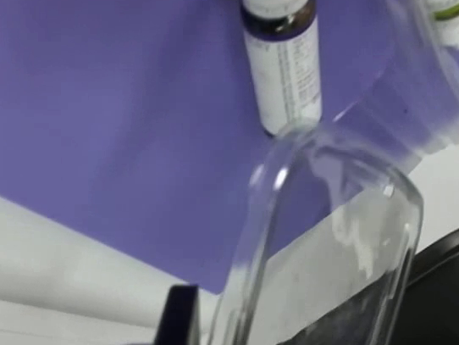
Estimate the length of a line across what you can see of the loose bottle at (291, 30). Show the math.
Real size ~ 2.3 cm
Edge pixels: (244, 37), (317, 27)
Size in the image = sqrt((317 - 244)**2 + (37 - 27)**2) = 74 px
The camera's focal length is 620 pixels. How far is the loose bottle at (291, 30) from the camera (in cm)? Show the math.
Distance from the camera = focal length * real size / size in the image = 620 * 2.3 / 74 = 19.3 cm
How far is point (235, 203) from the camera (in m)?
0.30
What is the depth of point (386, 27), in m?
0.25
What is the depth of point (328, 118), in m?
0.28
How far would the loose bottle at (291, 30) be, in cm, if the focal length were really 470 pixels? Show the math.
Distance from the camera = focal length * real size / size in the image = 470 * 2.3 / 74 = 14.6 cm
